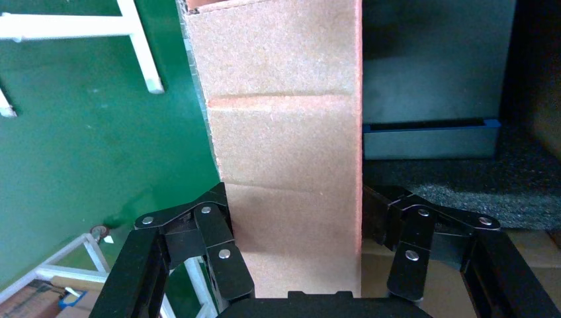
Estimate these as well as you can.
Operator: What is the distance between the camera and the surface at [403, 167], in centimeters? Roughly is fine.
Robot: Roughly 35 centimeters from the viewpoint.
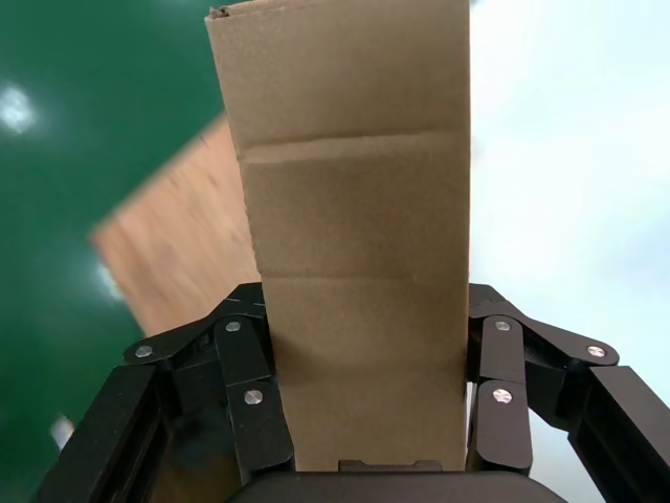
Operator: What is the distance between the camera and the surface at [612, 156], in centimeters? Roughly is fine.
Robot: Roughly 49 centimeters from the viewpoint.
